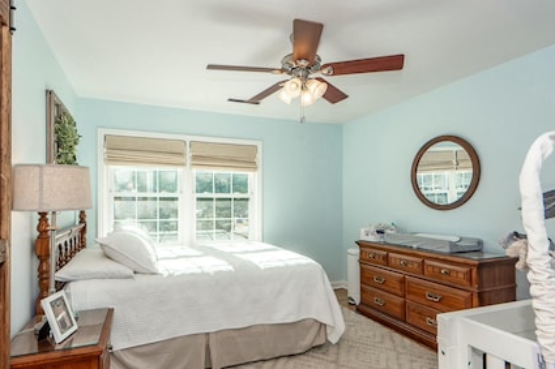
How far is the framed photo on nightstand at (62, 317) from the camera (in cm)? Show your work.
Edge pixels: (51, 294), (68, 338)
Actual span ≈ 23.6 cm
Span in pixels = √((68 - 51)² + (338 - 294)²) = 47 px
Focal length ≈ 340 px
Depth = focal length · actual span / span in pixels = 340 · 23.6 / 47 = 170.7 cm
